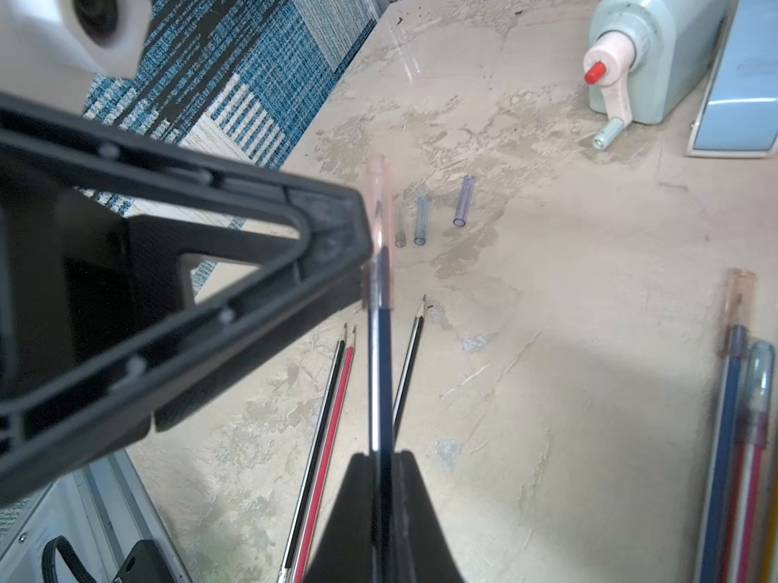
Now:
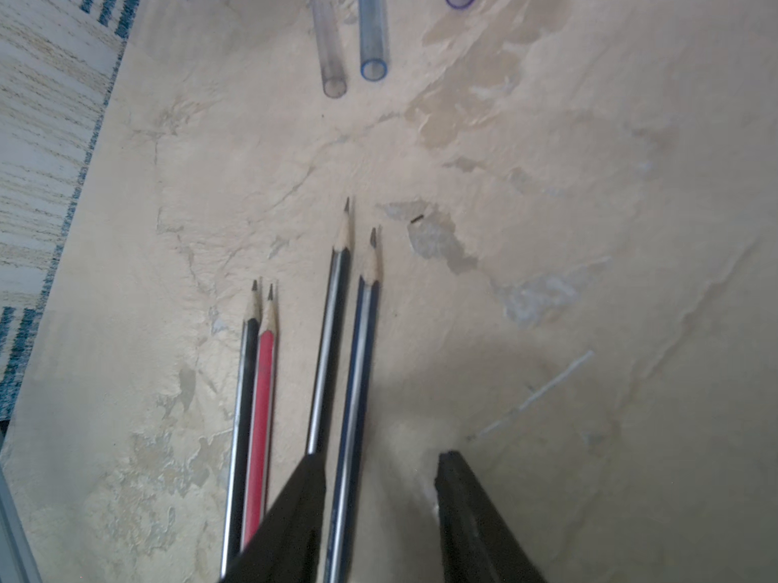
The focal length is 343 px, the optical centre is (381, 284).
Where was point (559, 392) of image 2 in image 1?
[476, 378]
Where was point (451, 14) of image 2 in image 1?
[454, 227]
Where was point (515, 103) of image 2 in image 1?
[475, 269]
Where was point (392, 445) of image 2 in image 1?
[406, 400]
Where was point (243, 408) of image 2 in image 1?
[332, 382]
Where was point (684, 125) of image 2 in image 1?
[527, 290]
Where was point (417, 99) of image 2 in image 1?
[437, 257]
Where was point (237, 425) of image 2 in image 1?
[327, 392]
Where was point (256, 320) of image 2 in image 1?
[344, 341]
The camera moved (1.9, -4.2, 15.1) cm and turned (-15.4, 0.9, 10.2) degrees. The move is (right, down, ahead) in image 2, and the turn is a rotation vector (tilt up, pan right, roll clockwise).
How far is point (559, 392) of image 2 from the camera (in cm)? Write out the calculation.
Same point in image 1: (476, 378)
Lens distortion: small
Without the rotation = (476, 378) rotated by (15.4, -0.9, -10.2) degrees = (474, 267)
Disparity in y = 267 - 392 = -125 px
Pixels from centre = 267 - 284 = -17 px
Depth = (focal length · move down - pixels from centre · move ahead) / disparity = (343 · (-4.2) - (-17) · 15.1) / (-125) = (-1440.6 - (-256.7)) / (-125) = -1183.9 / (-125) = 9.5 cm
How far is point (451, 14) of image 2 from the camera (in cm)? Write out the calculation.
Same point in image 1: (454, 227)
Lens distortion: small, but non-square pixels can throw off triangulation
Depth ≈ 12.5 cm
